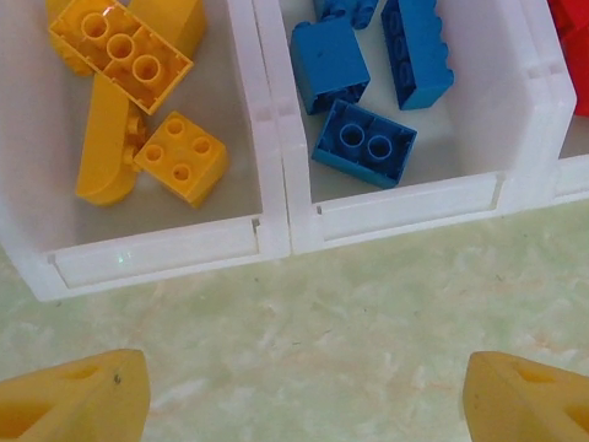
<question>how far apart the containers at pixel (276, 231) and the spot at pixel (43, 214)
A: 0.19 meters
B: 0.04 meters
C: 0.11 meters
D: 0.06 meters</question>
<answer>C</answer>
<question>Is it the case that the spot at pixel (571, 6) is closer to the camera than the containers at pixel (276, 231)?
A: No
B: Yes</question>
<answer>A</answer>
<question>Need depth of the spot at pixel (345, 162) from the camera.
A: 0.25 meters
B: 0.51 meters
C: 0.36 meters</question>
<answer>A</answer>
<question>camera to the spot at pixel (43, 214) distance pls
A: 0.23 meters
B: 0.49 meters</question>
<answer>A</answer>
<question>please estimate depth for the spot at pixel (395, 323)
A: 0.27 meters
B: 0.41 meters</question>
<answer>A</answer>
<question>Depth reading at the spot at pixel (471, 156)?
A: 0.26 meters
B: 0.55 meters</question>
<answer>A</answer>
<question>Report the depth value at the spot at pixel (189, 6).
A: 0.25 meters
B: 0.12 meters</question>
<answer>A</answer>
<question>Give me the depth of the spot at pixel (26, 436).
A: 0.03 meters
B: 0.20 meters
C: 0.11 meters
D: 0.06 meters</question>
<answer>D</answer>
